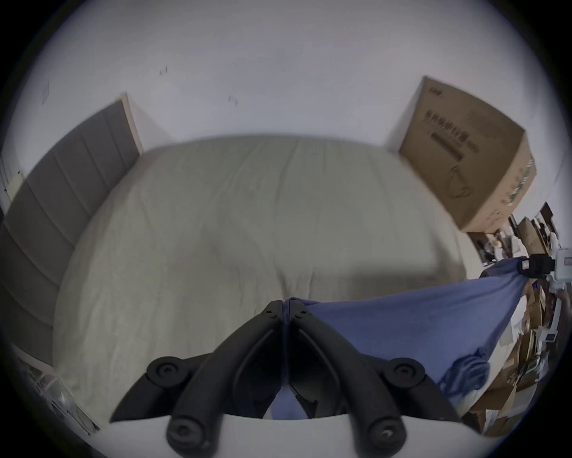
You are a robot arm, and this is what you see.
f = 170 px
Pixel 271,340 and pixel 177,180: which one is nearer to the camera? pixel 271,340
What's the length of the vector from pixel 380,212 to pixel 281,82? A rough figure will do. 66 cm
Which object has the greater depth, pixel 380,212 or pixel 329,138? pixel 329,138
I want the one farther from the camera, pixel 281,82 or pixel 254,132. pixel 254,132
